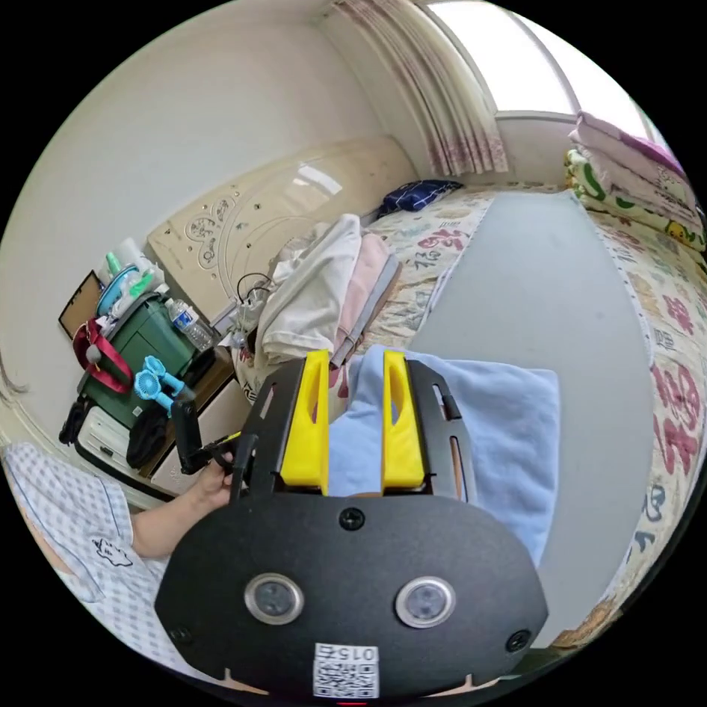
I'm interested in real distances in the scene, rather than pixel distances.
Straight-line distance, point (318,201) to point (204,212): 70.2 cm.
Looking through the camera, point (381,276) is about 56.8 cm away.
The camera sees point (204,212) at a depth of 81.7 cm.
